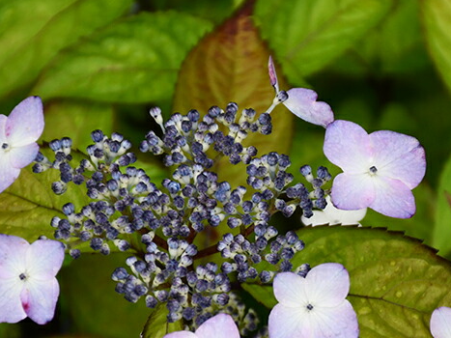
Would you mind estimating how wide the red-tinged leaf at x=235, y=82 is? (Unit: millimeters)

35 millimeters

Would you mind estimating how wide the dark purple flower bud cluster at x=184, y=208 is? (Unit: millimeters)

58 millimeters

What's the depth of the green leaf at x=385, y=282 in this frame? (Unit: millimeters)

272 millimeters

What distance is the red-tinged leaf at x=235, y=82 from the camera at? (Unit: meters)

0.308 meters

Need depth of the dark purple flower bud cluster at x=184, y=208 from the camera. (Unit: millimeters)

269 millimeters

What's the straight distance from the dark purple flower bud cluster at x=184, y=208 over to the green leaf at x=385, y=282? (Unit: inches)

1.9 inches

